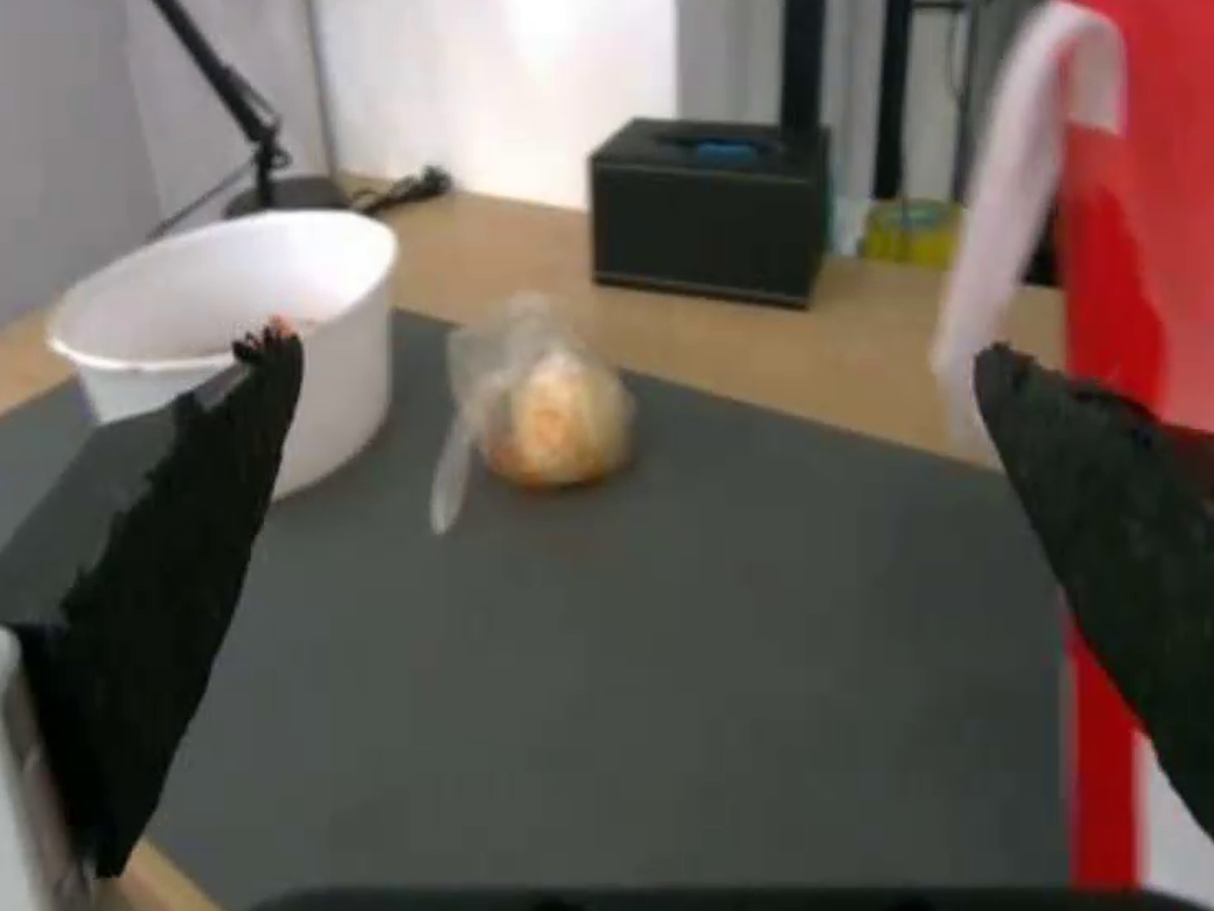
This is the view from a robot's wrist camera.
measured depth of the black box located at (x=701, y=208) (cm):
70.4
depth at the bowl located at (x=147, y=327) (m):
0.599
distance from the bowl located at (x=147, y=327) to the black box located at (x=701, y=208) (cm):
45.2
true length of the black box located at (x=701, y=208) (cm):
20.9
